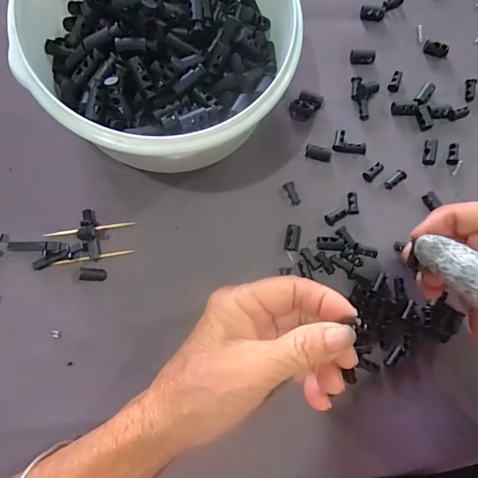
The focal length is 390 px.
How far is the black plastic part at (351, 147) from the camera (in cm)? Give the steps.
Edges: (334, 139), (366, 148)
Real span ≈ 2.5 cm
Span in pixels = √((366 - 334)² + (148 - 139)²) = 33 px
Distance = focal length · real span / span in pixels = 390 · 2.5 / 33 = 29.5 cm
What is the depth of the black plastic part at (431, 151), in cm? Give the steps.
Edges: (431, 139), (428, 165)
Real span ≈ 2.0 cm
Span in pixels = √((431 - 428)² + (165 - 139)²) = 26 px
Distance = focal length · real span / span in pixels = 390 · 2.0 / 26 = 30.0 cm
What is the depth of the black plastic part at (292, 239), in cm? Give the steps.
Edges: (294, 224), (290, 251)
Real span ≈ 2.0 cm
Span in pixels = √((294 - 290)² + (251 - 224)²) = 27 px
Distance = focal length · real span / span in pixels = 390 · 2.0 / 27 = 28.9 cm
